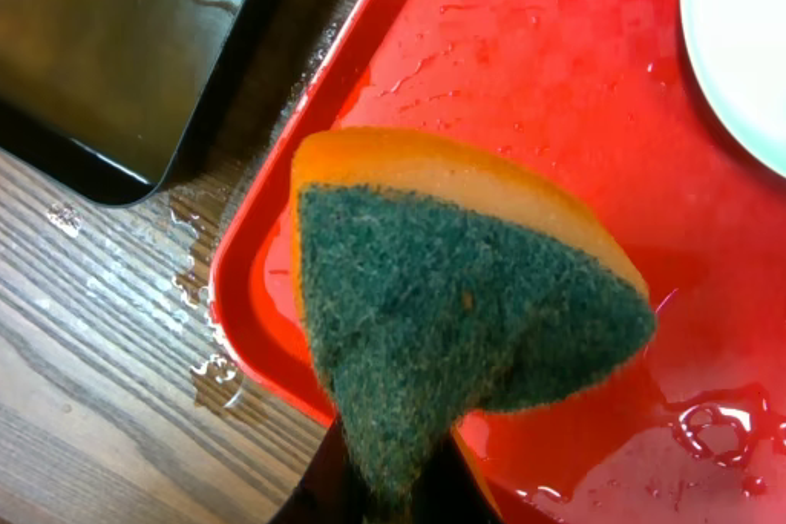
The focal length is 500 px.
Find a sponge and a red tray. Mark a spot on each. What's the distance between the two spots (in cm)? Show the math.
Sponge: pixel (471, 287), depth: about 6.9 cm
Red tray: pixel (524, 63), depth: about 20.9 cm
Difference in the image plane: about 9.5 cm
Depth difference = 20.9 - 6.9 = 14.0 cm
Distance = sqrt(difference in the image plane^2 + depth difference^2) = sqrt(9.5^2 + 14.0^2) = 16.9 cm
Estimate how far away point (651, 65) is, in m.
0.20
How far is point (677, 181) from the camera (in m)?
0.21
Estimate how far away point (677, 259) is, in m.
0.21
